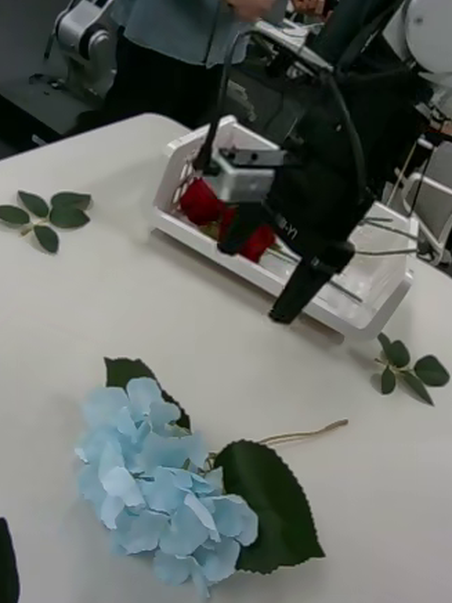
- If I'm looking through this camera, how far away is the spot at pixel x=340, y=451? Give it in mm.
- around 575 millimeters
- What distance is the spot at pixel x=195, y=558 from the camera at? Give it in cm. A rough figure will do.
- around 39 centimeters
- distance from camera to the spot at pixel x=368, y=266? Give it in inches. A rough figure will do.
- around 35 inches
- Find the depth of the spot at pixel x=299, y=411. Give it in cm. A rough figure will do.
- around 60 centimeters
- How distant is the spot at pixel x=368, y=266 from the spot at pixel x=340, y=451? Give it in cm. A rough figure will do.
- around 40 centimeters
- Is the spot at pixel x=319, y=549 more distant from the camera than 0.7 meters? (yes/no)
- no
